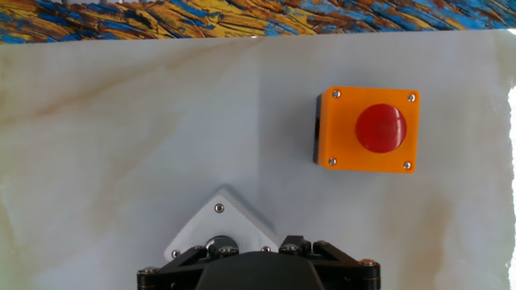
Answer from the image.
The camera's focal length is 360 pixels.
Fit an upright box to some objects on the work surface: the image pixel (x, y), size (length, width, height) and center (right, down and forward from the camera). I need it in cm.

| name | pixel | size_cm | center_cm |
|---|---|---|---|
| orange red button box | [357, 128] | [8.3, 7.1, 8.6] | [9.6, -1.3, 33.4] |

